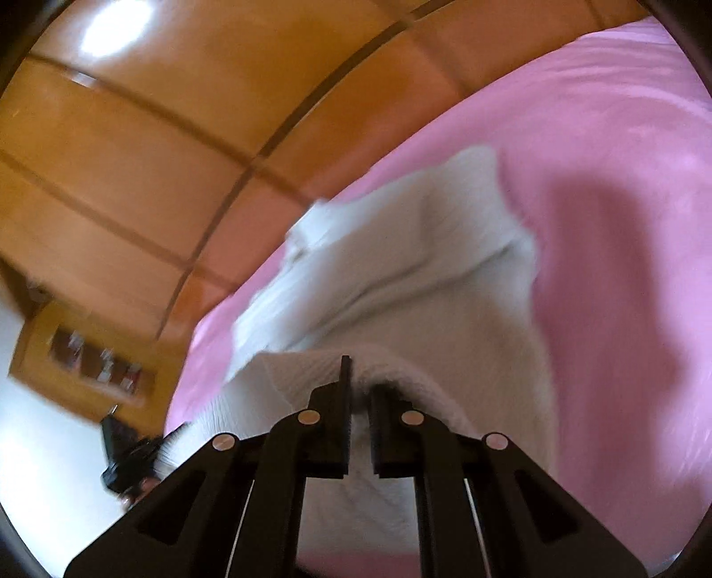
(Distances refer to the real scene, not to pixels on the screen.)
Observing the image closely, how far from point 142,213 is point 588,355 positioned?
797 mm

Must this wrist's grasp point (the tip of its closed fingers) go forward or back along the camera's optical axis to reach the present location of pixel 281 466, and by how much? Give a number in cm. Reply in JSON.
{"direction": "back", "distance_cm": 6.9}

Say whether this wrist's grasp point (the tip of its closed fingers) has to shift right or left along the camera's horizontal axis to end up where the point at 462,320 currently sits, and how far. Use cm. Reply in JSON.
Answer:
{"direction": "right", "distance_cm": 6.6}

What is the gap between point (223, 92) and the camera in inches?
12.86

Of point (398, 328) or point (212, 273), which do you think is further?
point (212, 273)

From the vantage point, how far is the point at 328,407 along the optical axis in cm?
9.1

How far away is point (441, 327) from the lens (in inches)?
6.70

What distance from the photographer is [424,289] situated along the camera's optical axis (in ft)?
0.618

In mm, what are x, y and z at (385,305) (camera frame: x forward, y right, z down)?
(202, 22, 5)

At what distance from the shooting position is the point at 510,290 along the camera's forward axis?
15.0 cm

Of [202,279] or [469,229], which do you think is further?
[202,279]

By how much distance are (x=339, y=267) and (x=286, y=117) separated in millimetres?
329

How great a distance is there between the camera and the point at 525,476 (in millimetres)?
54

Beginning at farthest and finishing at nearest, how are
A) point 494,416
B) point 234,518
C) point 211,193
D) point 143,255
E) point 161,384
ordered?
point 161,384 → point 143,255 → point 211,193 → point 494,416 → point 234,518

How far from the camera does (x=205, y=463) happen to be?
0.058 meters

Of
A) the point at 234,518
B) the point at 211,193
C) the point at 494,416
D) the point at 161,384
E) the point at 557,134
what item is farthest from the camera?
the point at 161,384

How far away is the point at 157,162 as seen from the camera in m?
0.404

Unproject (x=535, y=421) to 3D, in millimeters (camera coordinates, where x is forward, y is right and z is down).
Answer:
(105, 89, 61)

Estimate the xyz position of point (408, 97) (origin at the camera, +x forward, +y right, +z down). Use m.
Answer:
(0.361, 0.087, -0.336)

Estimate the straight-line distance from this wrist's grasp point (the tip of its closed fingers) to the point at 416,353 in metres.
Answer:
0.055

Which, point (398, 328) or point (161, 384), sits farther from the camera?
point (161, 384)

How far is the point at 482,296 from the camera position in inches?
6.37

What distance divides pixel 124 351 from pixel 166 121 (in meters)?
2.652

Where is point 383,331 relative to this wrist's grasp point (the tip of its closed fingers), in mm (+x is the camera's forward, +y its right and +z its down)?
(64, 18, -13)

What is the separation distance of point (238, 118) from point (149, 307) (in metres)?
0.814

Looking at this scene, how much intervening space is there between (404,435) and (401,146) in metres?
0.396

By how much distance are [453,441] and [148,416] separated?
108.60 inches
